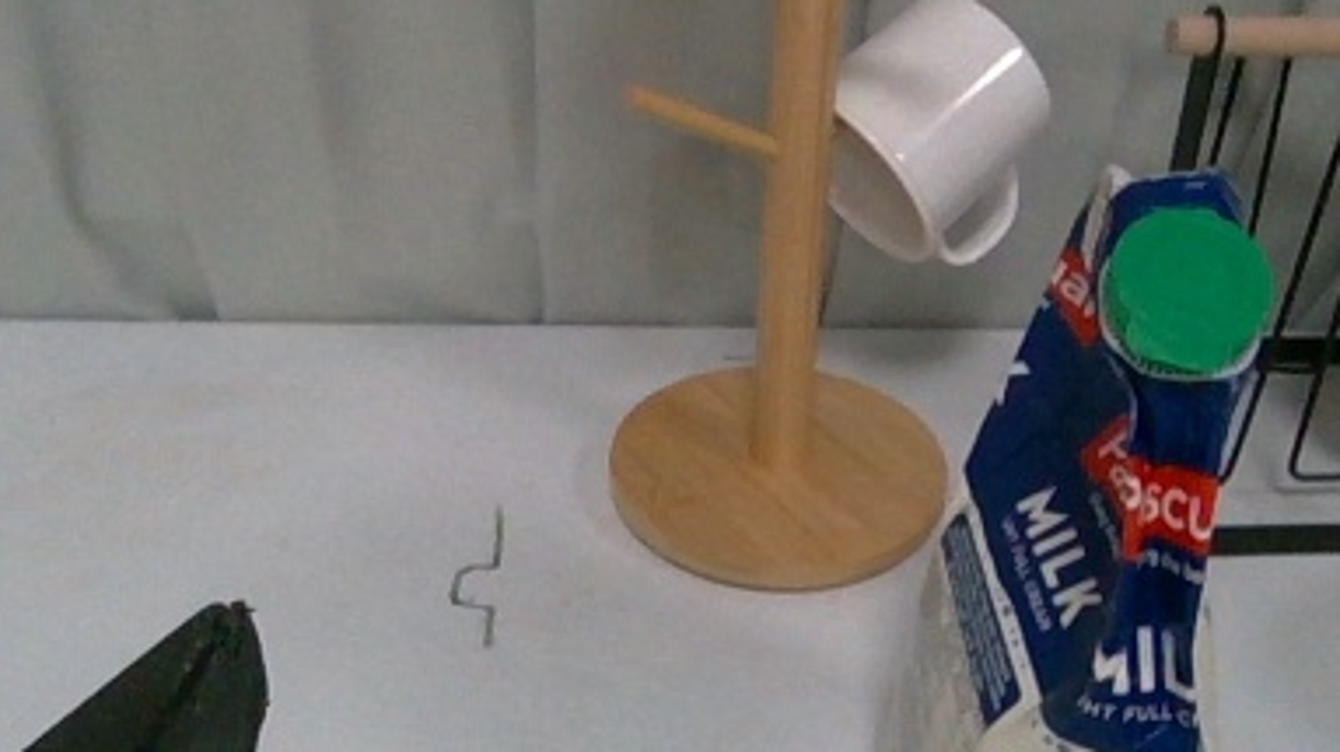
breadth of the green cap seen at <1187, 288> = 31 millimetres
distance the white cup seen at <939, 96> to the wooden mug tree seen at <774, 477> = 151 millimetres
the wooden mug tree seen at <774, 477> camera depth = 514 millimetres
